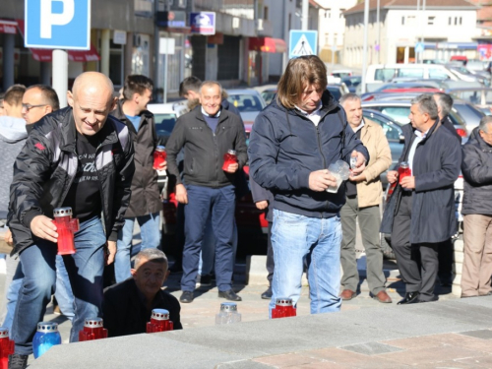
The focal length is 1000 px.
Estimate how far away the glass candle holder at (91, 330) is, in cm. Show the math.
Edges: (78, 332), (107, 332)
Physical size ≈ 16.1 cm
Size in the image = 107 − 78 = 29 px
Depth = focal length × physical size ÷ size in the image = 1000 × 16.1 ÷ 29 = 555.2 cm
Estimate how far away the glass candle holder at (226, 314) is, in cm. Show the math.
Edges: (215, 317), (241, 317)
Physical size ≈ 15.3 cm
Size in the image = 241 − 215 = 26 px
Depth = focal length × physical size ÷ size in the image = 1000 × 15.3 ÷ 26 = 588.5 cm
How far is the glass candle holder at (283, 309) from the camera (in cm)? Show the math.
Edges: (271, 309), (296, 309)
Physical size ≈ 15.1 cm
Size in the image = 296 − 271 = 25 px
Depth = focal length × physical size ÷ size in the image = 1000 × 15.1 ÷ 25 = 604.0 cm
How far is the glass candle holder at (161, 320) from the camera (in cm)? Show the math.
Edges: (146, 323), (173, 323)
Physical size ≈ 15.5 cm
Size in the image = 173 − 146 = 27 px
Depth = focal length × physical size ÷ size in the image = 1000 × 15.5 ÷ 27 = 574.1 cm
